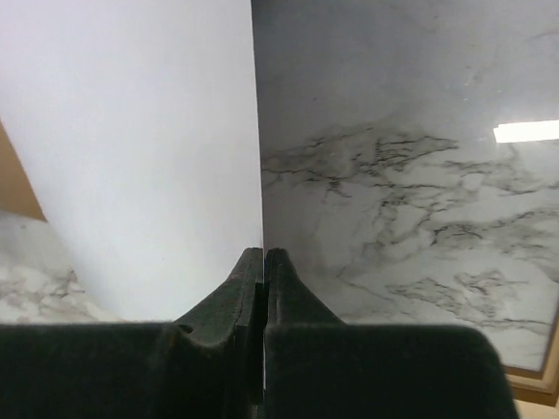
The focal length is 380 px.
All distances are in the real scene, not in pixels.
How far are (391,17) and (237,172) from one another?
0.12 m

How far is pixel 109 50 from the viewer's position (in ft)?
0.72

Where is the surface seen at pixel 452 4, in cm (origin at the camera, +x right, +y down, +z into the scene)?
(7.4, -8.7, 15.8)

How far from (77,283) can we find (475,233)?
0.35 meters

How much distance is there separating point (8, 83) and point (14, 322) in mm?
336

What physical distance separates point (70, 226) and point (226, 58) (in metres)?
0.21

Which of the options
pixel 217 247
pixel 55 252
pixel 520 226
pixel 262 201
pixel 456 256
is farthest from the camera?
pixel 55 252

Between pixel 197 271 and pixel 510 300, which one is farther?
pixel 197 271

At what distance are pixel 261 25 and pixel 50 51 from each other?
14.0 centimetres

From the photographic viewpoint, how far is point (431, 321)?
0.24 m

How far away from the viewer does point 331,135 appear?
20.5cm

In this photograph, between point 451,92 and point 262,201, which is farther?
point 262,201

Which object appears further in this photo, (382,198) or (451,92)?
(382,198)

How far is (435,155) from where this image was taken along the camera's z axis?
0.624 feet

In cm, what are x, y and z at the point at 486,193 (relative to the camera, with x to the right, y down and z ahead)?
(10.5, -0.8, 19.0)

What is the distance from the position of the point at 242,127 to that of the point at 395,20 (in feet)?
0.32

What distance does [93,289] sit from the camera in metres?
0.35

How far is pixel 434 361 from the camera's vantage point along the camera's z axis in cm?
3.2

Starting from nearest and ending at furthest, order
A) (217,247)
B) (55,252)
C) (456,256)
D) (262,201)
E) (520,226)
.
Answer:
(520,226), (456,256), (262,201), (217,247), (55,252)

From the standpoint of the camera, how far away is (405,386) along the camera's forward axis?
0.03 m

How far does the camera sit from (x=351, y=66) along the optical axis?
18.4cm

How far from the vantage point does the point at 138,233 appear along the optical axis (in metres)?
0.29

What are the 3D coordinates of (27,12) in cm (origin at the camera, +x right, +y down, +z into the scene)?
(-15.2, -11.9, 22.7)
